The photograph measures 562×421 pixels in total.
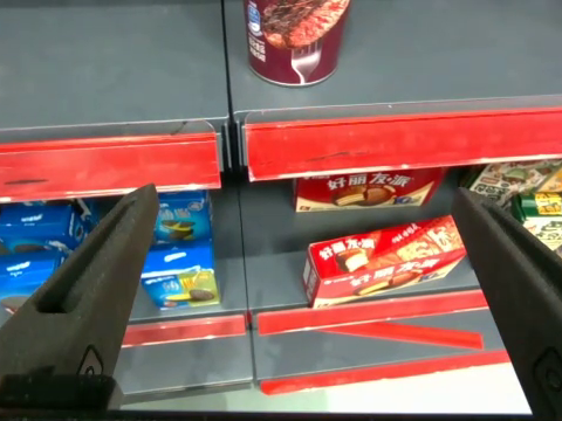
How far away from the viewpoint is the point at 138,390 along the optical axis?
0.688m

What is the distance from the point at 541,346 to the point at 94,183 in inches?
9.42

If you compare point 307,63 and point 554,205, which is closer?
point 307,63

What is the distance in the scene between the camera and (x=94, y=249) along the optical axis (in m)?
0.091

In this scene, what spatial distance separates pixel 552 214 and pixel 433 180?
155 millimetres

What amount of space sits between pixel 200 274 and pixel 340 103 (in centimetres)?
27.0

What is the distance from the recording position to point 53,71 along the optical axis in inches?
10.68

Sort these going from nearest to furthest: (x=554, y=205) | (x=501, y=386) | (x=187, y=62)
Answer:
(x=187, y=62) < (x=554, y=205) < (x=501, y=386)

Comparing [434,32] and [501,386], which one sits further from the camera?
[501,386]

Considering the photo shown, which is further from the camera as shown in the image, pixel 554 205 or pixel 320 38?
pixel 554 205

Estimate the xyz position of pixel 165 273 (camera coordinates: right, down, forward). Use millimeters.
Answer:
(-127, 68, 422)

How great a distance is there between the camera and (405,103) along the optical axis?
9.78 inches

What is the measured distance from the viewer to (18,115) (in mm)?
248

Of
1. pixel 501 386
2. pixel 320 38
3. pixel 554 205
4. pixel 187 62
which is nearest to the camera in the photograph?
pixel 320 38

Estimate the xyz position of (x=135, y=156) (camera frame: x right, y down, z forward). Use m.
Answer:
(-0.091, -0.034, 0.239)

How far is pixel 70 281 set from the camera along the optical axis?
83 mm

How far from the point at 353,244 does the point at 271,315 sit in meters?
0.152

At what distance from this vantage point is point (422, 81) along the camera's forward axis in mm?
261

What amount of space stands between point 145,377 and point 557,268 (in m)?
0.735

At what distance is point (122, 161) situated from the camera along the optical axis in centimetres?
23.9

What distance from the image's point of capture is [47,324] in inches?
2.83

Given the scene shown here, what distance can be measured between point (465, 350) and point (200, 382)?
0.553 metres

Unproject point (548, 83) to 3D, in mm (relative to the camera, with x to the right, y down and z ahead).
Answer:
(183, -87, 262)
